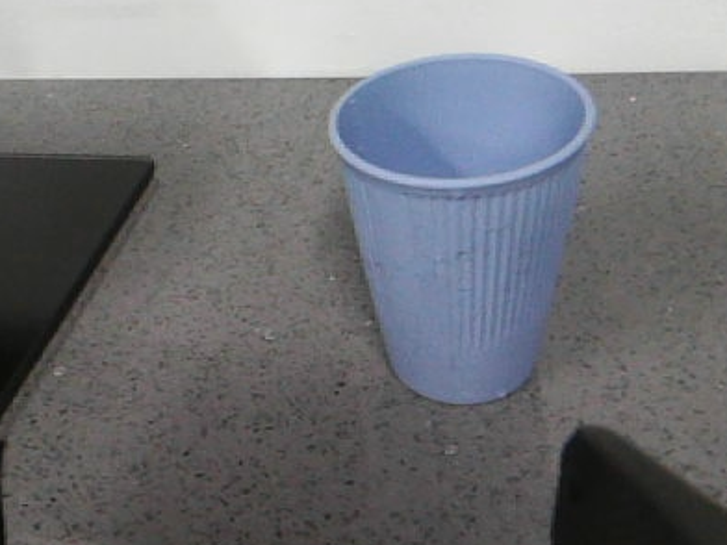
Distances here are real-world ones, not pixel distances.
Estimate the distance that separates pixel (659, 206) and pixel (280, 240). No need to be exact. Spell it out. Seventeen centimetres
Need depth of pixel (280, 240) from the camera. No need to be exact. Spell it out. Forty-three centimetres
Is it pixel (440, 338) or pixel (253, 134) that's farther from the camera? Pixel (253, 134)
